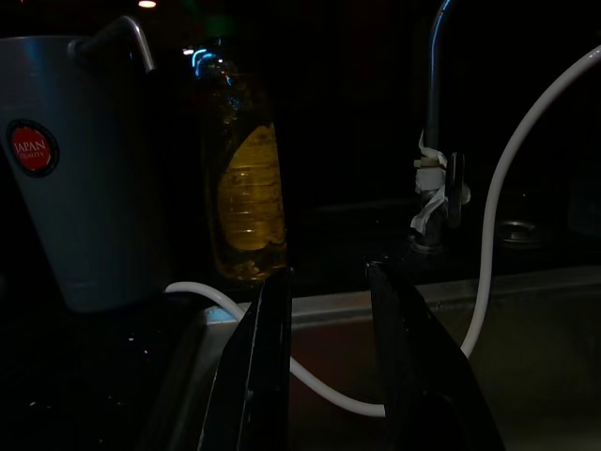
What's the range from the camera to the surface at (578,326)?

400 mm

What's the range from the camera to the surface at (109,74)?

326 mm

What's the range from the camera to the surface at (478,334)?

383 mm

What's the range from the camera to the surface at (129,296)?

376 mm

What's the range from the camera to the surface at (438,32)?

366 mm

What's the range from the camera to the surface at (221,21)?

356 mm

